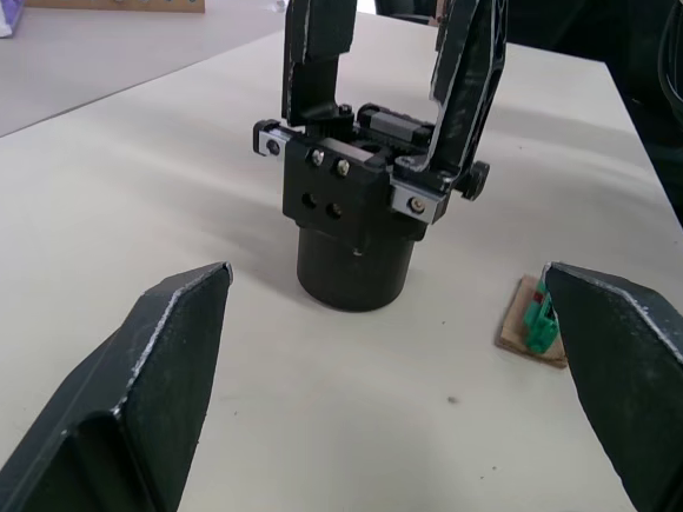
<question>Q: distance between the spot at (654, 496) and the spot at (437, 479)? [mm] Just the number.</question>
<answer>80</answer>
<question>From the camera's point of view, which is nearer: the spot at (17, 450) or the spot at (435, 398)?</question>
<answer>spot at (17, 450)</answer>
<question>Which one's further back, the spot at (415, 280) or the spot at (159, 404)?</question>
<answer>spot at (415, 280)</answer>
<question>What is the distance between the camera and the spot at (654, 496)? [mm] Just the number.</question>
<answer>65</answer>
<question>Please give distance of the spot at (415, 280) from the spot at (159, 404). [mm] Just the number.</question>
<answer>156</answer>
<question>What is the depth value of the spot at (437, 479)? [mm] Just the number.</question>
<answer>137</answer>
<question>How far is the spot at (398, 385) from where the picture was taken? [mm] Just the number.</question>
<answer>164</answer>
